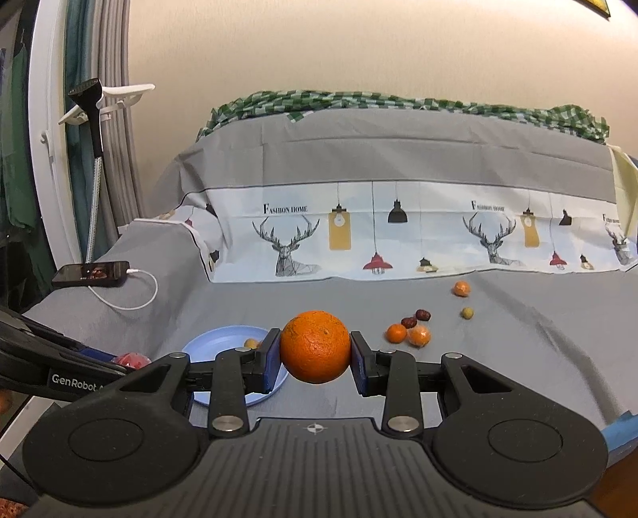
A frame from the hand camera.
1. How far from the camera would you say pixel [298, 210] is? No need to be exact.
roughly 85 cm
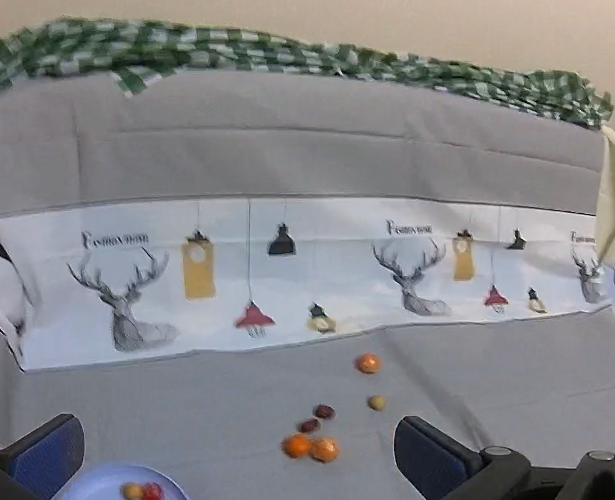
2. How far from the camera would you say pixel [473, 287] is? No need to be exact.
roughly 112 cm
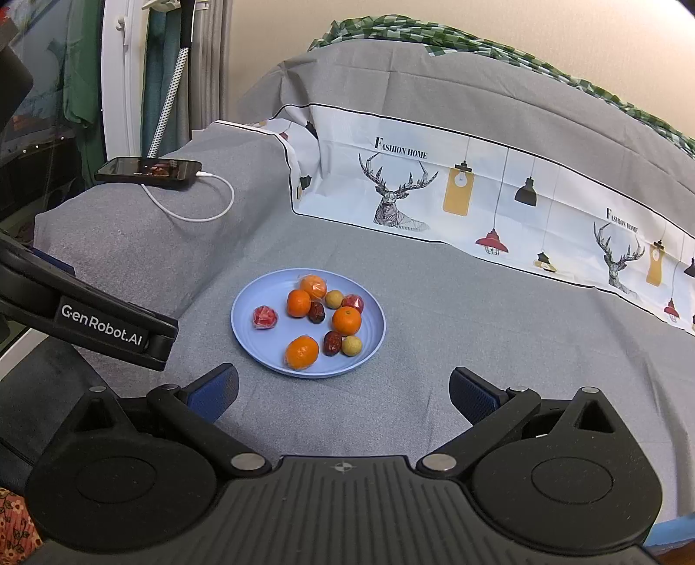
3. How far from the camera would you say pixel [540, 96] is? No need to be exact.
roughly 57 cm
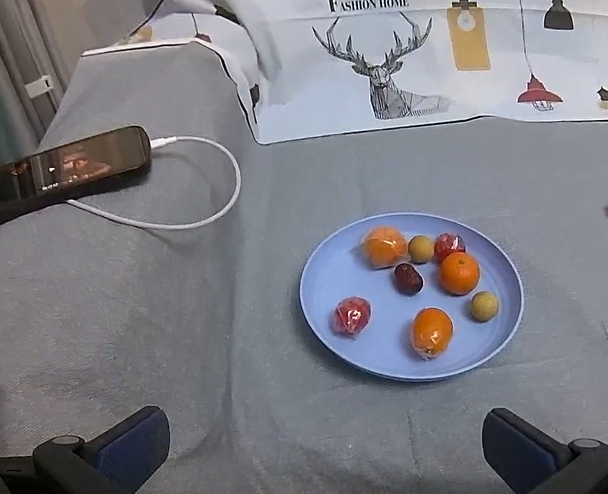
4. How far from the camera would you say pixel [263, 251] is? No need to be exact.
roughly 51 cm
